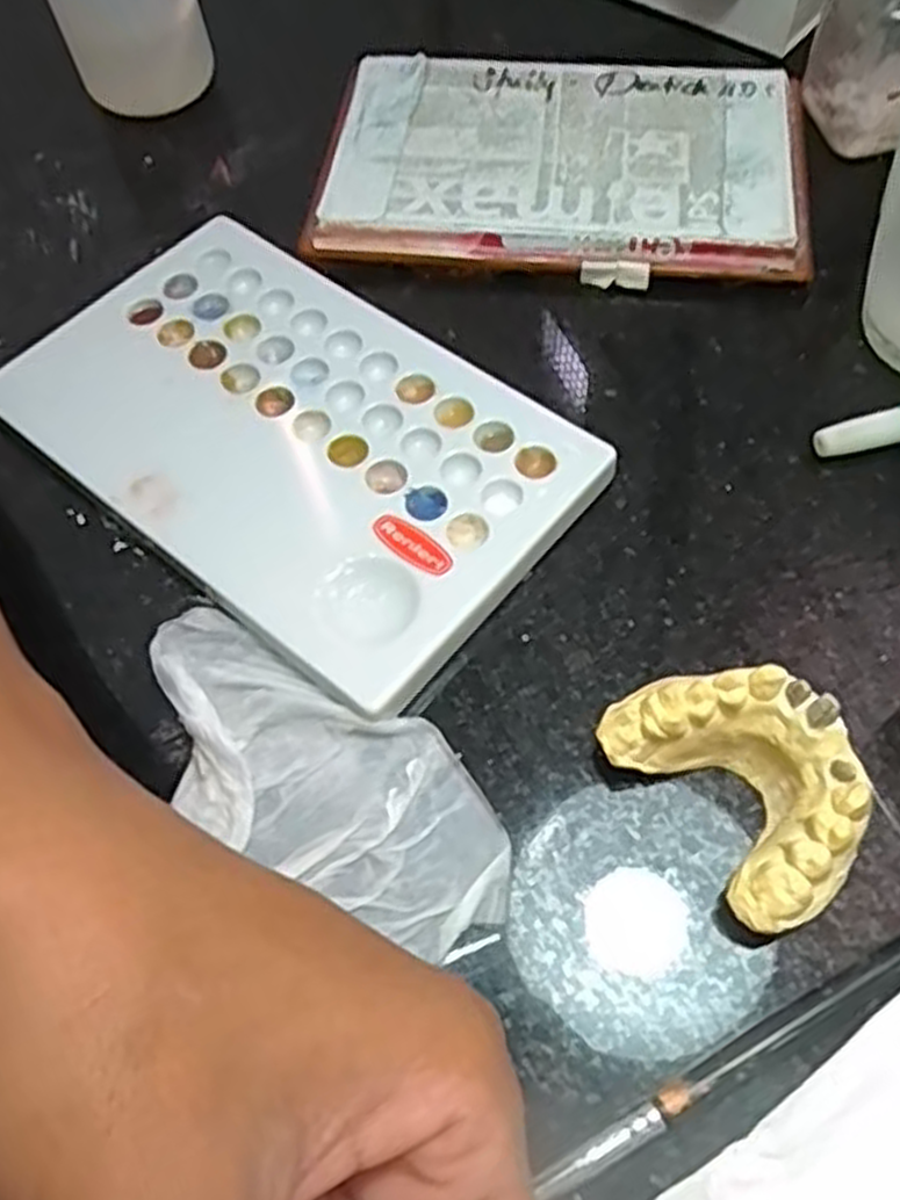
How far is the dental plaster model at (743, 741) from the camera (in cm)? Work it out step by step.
Opposite edges: (646, 685), (825, 908)
Actual size ≈ 6.0 cm
Apparent size = √((825 − 646)² + (908 − 685)²) = 286 px
Focal length ≈ 930 px
Distance from the camera = focal length × actual size ÷ apparent size = 930 × 6.0 ÷ 286 = 19.5 cm
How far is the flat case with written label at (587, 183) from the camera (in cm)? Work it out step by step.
Opposite edges: (324, 160), (806, 180)
Actual size ≈ 15.2 cm
Apparent size = √((806 − 324)² + (180 − 160)²) = 482 px
Distance from the camera = focal length × actual size ÷ apparent size = 930 × 15.2 ÷ 482 = 29.3 cm
